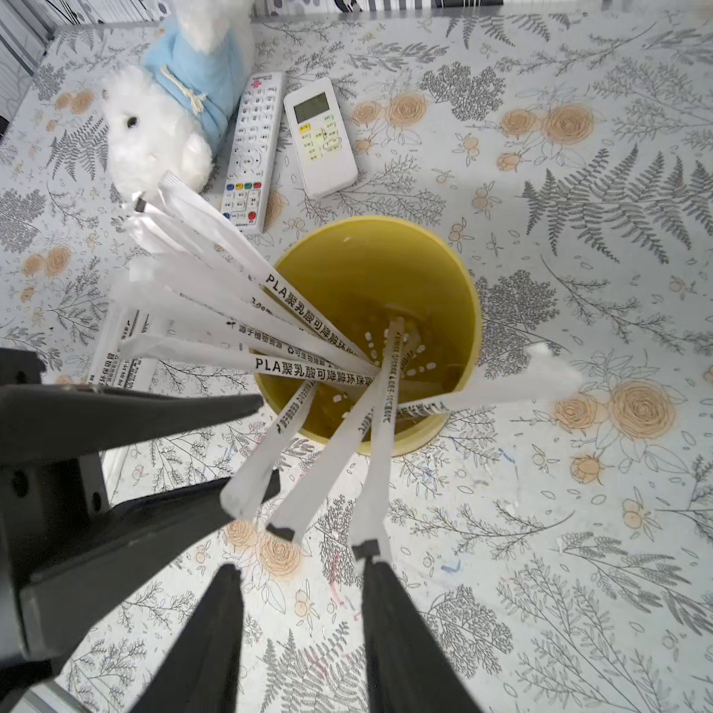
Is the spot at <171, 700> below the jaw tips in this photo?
Yes.
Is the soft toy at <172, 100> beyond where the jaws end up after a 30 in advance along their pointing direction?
no
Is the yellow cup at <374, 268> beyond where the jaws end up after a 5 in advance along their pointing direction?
yes
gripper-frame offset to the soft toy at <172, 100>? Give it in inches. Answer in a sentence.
Using the gripper's own axes, the move from the fingertips to the soft toy at <172, 100> is 5.1 in left, 4.8 in up and 15.0 in forward.
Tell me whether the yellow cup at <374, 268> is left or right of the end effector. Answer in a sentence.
In this image, the yellow cup at <374, 268> sits on the gripper's right.
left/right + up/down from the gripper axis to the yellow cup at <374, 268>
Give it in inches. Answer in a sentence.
To line the gripper up with the yellow cup at <374, 268> in its own frame, it should move 1.6 in right and 0.9 in up.
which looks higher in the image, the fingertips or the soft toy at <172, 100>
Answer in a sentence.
The soft toy at <172, 100> is higher in the image.
